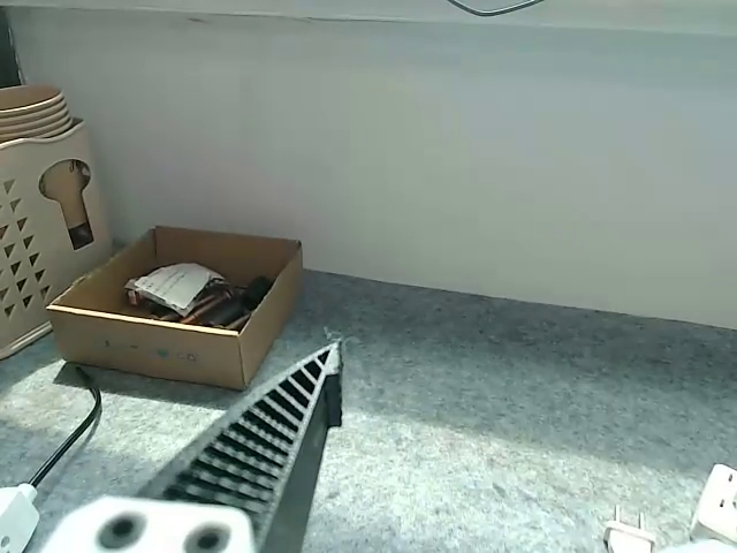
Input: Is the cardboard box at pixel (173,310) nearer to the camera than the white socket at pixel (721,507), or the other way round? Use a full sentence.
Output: Comparing how far the white socket at pixel (721,507) and the cardboard box at pixel (173,310) are from the camera, the nearer is the white socket.
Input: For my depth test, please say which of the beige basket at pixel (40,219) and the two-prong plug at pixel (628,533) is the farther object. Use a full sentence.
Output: Given the beige basket at pixel (40,219) and the two-prong plug at pixel (628,533), the farther one from the lens is the beige basket.
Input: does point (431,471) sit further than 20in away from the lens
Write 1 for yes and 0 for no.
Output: 0
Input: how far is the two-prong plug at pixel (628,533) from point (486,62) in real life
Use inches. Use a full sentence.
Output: The distance from point (486,62) to the two-prong plug at pixel (628,533) is 12.9in.
